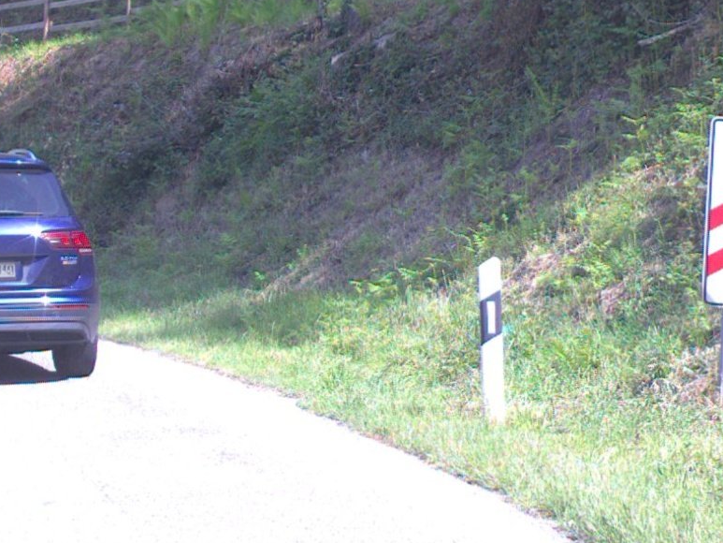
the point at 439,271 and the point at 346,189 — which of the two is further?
the point at 346,189

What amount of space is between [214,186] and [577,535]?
2216cm

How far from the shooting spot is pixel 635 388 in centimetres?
1807

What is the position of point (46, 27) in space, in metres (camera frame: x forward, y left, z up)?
(54.17, 5.32, 4.08)

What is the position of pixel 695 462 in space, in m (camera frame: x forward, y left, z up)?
(14.62, -1.52, -0.86)

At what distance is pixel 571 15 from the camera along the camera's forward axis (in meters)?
28.7

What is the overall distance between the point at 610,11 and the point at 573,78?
35.6 inches

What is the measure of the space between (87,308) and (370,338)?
3288mm

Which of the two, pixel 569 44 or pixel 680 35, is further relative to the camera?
pixel 569 44

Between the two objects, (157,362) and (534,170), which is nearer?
(157,362)

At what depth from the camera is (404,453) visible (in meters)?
17.3

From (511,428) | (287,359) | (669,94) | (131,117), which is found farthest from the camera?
(131,117)

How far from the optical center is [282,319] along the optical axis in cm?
2729

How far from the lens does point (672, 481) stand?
14056 mm

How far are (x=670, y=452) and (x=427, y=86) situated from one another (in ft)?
51.1

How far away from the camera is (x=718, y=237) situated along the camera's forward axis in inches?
811

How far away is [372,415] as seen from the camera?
19.2 m

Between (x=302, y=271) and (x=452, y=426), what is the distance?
11.9 m

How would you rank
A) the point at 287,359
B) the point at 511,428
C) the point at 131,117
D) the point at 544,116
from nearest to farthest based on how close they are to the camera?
the point at 511,428, the point at 287,359, the point at 544,116, the point at 131,117

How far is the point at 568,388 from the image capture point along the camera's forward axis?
62.1 feet

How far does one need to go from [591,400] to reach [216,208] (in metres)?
16.6

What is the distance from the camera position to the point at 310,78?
3560cm

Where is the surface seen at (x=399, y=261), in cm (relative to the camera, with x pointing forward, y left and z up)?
(2731, -33, 9)
